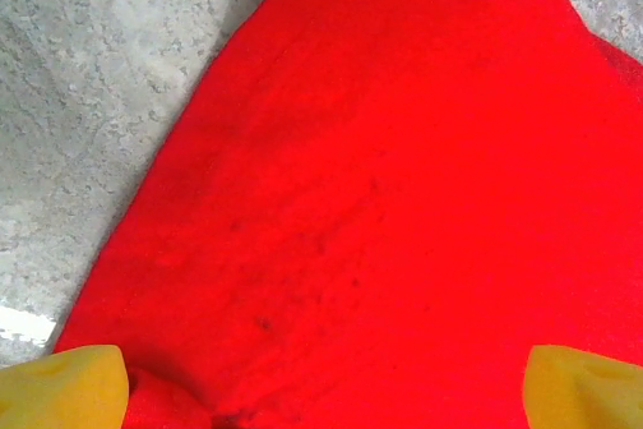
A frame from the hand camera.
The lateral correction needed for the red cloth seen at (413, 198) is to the right.
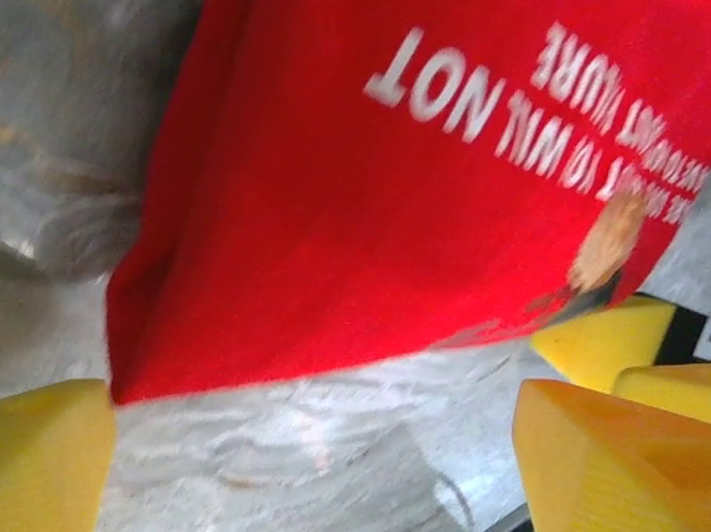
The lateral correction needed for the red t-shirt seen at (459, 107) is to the right.
